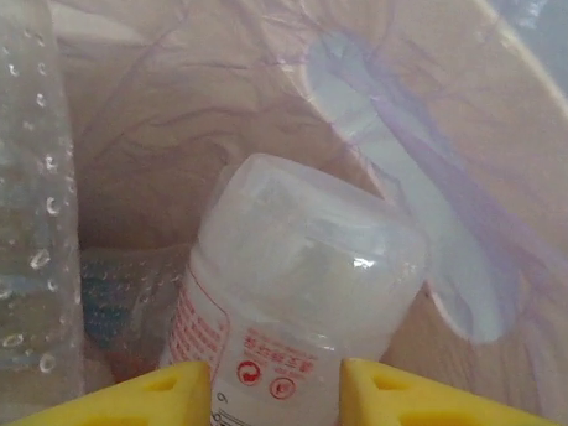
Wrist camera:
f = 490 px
Question: How far does the camera sit from the spot at x=258, y=299? Use centimetres.
Answer: 10.6 centimetres

Question: Measure the red-labelled bottle at x=297, y=278 to the bin at x=557, y=203, straight line. Use centimetres.
Answer: 5.8 centimetres

Question: distance from camera to the red-labelled bottle at x=297, y=278? Use centimetres.
Answer: 10.5 centimetres

Question: depth check: the spot at x=337, y=406 vs the spot at x=382, y=401, which is farther
Answer: the spot at x=337, y=406

Question: Quick check: how far is the spot at x=258, y=299 from the spot at x=382, y=401? Use centimetres.
Answer: 4.1 centimetres

Question: Any idea how far the spot at x=337, y=406 is from the spot at x=185, y=328? Use centimetres.
Answer: 4.1 centimetres

Question: Next: the bin at x=557, y=203 or the spot at x=102, y=47, which is closer to the camera?
Answer: the bin at x=557, y=203

Question: How much extra distance from the camera does the spot at x=168, y=69 have compared with the spot at x=185, y=328? Use centimetres.
Answer: 5.2 centimetres

